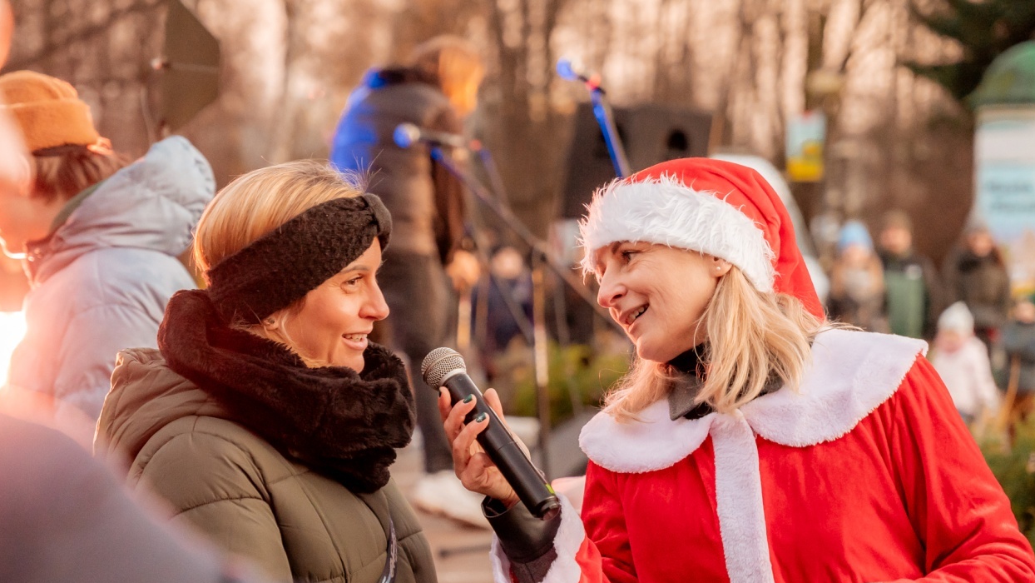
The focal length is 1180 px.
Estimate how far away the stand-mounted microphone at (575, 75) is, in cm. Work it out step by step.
Edge pixels: (556, 64), (600, 86)
Real size parallel to the image plane ~ 25.6 cm
Apparent size = sqrt((600 - 556)**2 + (86 - 64)**2) = 49 px
Depth = focal length * real size / apparent size = 1180 * 25.6 / 49 = 616.5 cm
